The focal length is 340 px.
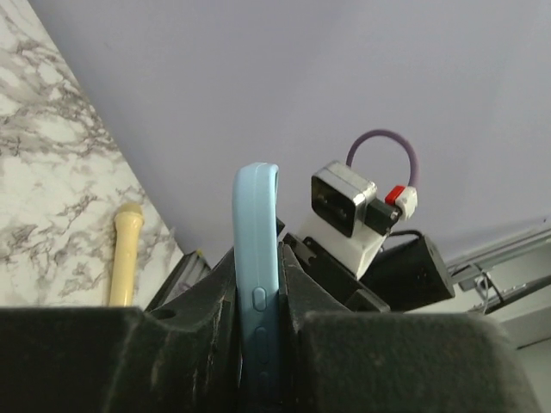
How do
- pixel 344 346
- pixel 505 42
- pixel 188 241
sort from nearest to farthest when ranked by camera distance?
pixel 344 346 < pixel 505 42 < pixel 188 241

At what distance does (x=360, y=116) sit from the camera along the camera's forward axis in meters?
0.700

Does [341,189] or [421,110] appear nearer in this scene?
[341,189]

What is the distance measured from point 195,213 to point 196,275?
0.147 m

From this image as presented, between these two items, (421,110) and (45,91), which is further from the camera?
(421,110)

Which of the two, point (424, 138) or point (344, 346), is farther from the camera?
point (424, 138)

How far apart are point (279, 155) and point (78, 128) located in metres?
0.392

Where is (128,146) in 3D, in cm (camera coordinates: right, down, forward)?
(-33.5, -14.4, 75.4)

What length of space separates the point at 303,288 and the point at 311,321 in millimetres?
61

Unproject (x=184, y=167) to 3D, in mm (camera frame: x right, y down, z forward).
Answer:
(-211, -98, 765)

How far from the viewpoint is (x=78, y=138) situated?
0.599 m

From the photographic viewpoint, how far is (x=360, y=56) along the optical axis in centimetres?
65.8

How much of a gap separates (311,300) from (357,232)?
165 mm

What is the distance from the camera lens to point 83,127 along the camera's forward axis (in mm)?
622

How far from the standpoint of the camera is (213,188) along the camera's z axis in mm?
781

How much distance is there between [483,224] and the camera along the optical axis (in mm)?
774

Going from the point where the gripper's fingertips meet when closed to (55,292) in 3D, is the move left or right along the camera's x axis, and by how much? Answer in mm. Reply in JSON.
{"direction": "left", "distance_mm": 282}

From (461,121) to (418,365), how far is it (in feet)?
2.548

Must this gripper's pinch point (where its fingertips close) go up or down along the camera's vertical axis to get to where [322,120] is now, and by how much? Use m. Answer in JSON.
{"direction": "up", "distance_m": 0.210}

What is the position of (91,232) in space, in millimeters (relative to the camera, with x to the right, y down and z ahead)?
(-297, 35, 535)

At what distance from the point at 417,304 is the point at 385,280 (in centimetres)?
3.1

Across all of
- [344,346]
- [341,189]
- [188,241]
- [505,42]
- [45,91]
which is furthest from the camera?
[188,241]

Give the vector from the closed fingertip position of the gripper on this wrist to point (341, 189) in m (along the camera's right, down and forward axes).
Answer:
(0.049, -0.033, 0.076)

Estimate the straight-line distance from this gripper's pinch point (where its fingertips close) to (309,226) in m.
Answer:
0.120

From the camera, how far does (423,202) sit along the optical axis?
0.760 metres

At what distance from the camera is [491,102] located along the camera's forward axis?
2.197 feet

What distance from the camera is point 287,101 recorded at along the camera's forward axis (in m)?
0.702
